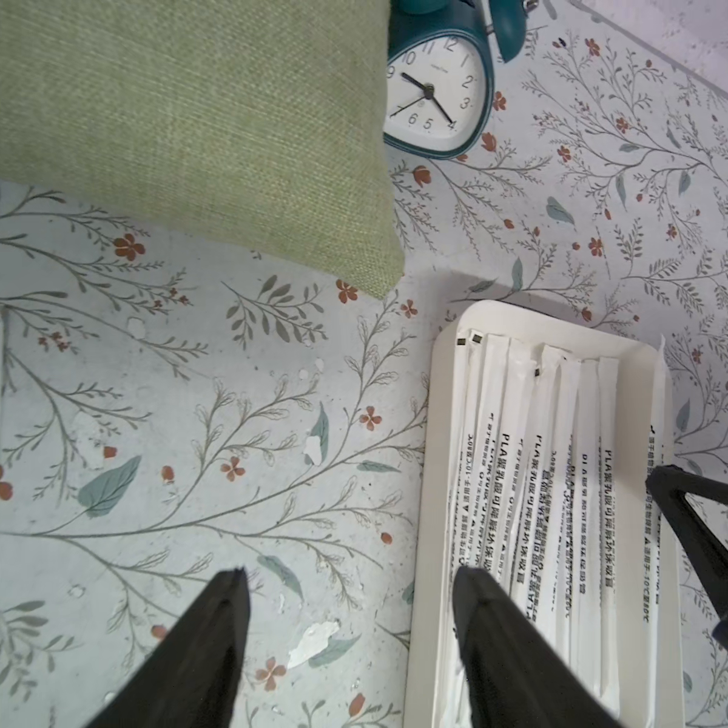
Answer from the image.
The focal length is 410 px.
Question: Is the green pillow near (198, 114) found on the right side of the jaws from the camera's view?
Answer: no

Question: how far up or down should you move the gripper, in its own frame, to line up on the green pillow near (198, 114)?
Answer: up by 9.5 centimetres

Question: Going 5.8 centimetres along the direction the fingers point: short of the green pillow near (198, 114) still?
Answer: yes

